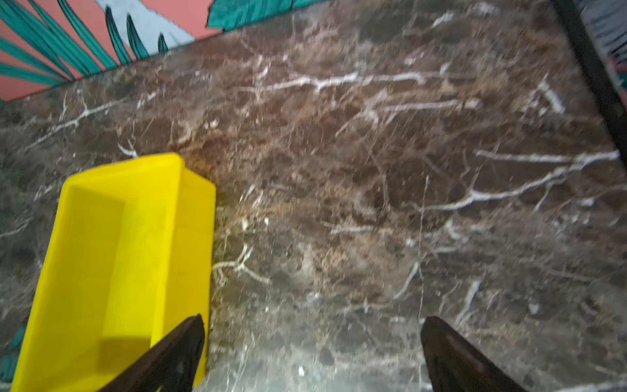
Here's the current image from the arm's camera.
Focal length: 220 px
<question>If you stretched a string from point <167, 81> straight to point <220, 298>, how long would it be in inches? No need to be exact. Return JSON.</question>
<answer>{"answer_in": 15}</answer>
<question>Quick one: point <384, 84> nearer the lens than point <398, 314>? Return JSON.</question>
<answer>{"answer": false}</answer>
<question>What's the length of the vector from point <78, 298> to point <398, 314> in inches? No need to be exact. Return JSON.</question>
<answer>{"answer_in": 14}</answer>
